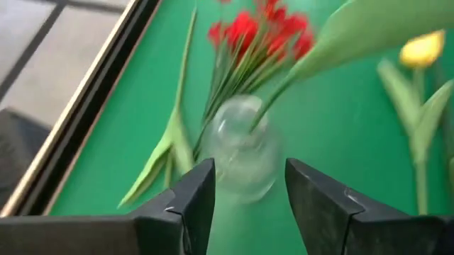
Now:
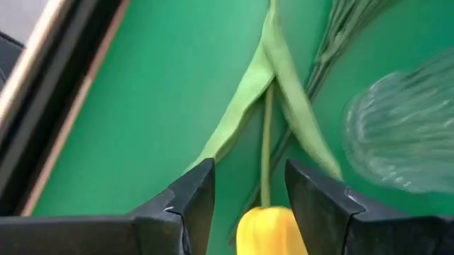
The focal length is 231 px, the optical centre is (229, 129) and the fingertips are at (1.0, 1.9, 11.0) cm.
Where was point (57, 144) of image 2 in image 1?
[64, 176]
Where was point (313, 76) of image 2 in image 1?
[198, 141]
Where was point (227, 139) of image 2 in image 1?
[143, 179]
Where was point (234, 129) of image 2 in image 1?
[147, 173]
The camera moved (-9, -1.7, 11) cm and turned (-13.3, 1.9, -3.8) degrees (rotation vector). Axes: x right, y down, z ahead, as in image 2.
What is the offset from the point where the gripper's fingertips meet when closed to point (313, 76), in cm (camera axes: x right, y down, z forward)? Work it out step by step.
Same point in image 1: (198, 141)
Lens distortion: small
Corrected for the turn = (198, 141) rotated by (13.3, -1.9, 3.8) degrees = (191, 84)
Parallax in x = 191 − 313 = -122 px
Pixels from centre = 191 − 229 = -38 px
Depth = (focal length × move right − pixels from centre × move ahead) / parallax = (231 × (-9) − (-38) × 11) / (-122) = (-2079 − (-418)) / (-122) = -1661 / (-122) = 13.6 cm
Right of the camera = (x − centre x) × depth / focal length = (313 − 229) × 13.6 / 231 = 4.9 cm
Down from the camera = (y − centre y) × depth / focal length = (76 − 129) × 13.6 / 231 = -3.1 cm
Offset = (right, down, depth) − fingertips = (4.9, -3.1, 13.6) − (1.0, 1.9, 11.0) = (3.9, -5.0, 2.6) cm
Would the fingertips close on that exact spot? no
